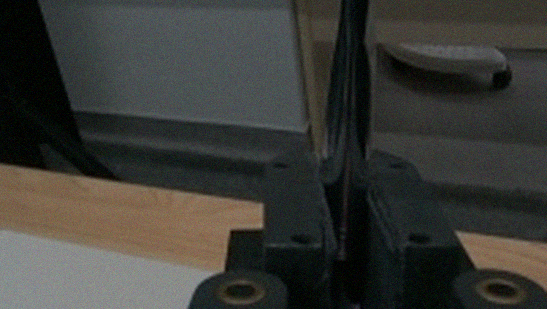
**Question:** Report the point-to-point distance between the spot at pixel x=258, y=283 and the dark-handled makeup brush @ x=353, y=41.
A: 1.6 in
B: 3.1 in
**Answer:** A

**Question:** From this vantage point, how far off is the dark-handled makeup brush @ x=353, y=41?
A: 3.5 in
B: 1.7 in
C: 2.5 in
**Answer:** A

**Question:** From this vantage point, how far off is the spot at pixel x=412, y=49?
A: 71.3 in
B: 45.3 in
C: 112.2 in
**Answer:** A

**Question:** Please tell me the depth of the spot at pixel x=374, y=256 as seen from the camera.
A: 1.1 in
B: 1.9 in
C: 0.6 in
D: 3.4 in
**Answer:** D

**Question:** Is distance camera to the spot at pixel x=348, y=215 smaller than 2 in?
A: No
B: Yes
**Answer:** A

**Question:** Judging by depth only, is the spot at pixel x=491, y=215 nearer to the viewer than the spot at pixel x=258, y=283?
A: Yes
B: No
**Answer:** B

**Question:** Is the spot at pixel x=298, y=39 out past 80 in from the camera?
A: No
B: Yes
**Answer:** A

